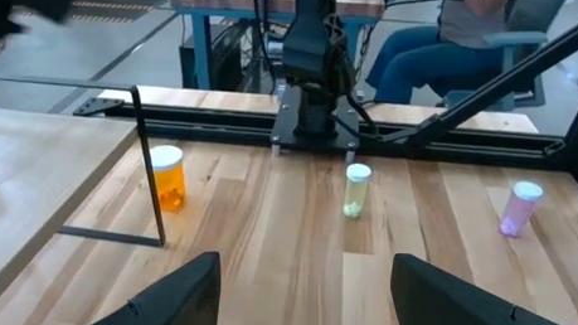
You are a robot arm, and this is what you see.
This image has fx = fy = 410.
Along the gripper's pointing direction, the medicine bottles lies ahead of the fingertips by 0.344 metres.
The medicine bottles is positioned to the gripper's left.
